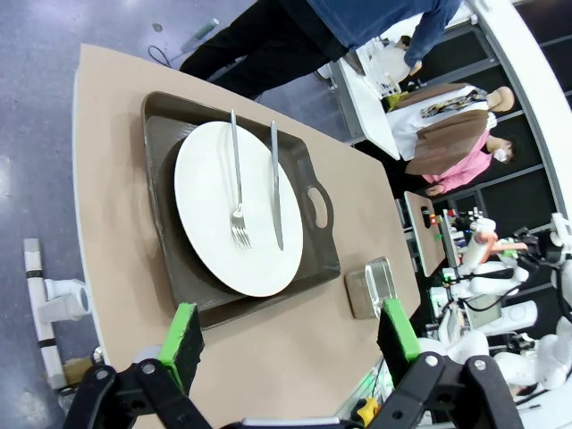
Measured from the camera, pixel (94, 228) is 28 cm away.
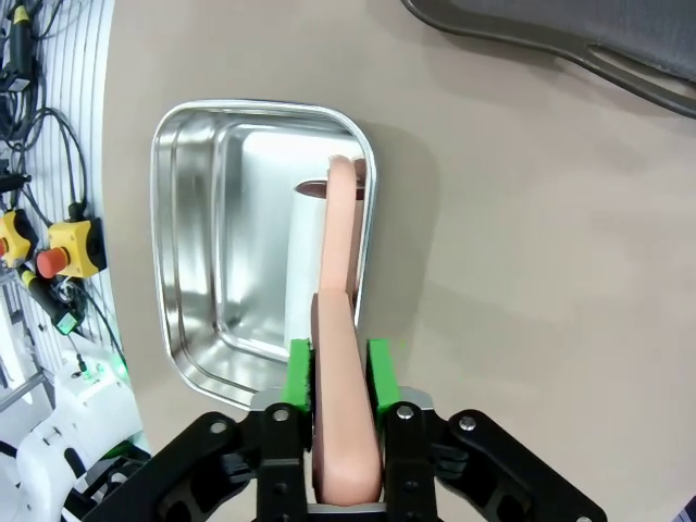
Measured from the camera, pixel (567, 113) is 18 cm away.
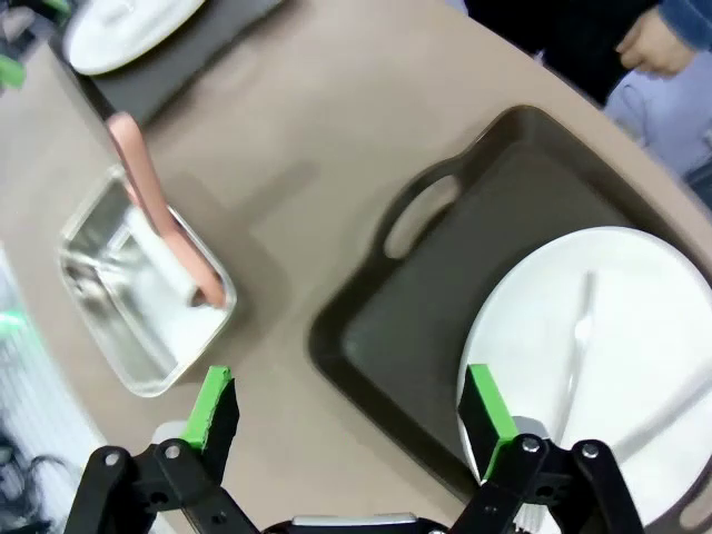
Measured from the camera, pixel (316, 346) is 32 cm away.
